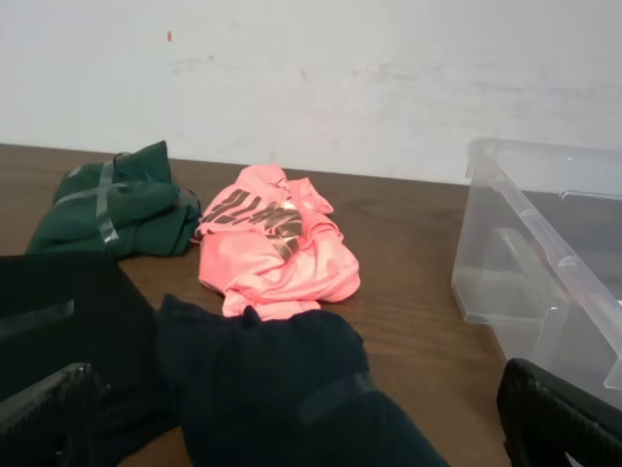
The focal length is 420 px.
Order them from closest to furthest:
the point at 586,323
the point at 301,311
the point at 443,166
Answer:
1. the point at 586,323
2. the point at 301,311
3. the point at 443,166

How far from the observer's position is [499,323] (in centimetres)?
33.7

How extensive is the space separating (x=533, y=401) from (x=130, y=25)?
586mm

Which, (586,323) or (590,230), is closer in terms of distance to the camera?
(586,323)

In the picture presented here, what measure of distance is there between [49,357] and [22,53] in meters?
0.482

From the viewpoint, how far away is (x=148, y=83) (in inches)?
21.62

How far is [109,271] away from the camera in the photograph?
0.323 m

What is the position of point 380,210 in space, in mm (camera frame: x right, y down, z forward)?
(85, -28, 527)

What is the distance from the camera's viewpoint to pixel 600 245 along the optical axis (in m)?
0.406

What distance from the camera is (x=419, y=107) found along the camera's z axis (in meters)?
0.569

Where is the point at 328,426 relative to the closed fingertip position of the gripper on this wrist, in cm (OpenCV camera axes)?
(1.5, 6.7, 12.5)

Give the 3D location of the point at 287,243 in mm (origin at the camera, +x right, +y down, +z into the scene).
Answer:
(-20, 8, 350)

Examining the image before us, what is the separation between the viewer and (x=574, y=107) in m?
0.571

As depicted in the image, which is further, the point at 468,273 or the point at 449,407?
the point at 468,273

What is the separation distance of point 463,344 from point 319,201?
0.212 m

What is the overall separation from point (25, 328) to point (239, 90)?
1.317 ft

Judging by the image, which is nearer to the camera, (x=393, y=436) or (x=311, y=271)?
(x=393, y=436)

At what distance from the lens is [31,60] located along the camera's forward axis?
1.751 feet

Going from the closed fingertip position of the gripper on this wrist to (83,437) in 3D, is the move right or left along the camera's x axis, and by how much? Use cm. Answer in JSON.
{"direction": "left", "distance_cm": 4.4}

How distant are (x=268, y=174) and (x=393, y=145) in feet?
0.733

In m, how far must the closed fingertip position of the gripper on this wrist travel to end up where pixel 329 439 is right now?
0.141

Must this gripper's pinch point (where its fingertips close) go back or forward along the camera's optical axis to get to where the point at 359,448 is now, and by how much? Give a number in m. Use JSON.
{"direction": "forward", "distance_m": 0.116}

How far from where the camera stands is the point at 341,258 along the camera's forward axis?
36.3 cm

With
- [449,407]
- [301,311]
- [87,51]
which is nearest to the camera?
[449,407]

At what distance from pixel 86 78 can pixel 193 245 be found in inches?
12.21

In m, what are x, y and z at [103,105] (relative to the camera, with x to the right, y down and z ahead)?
(-0.287, -0.176, 0.564)

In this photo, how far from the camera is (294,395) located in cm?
23.5
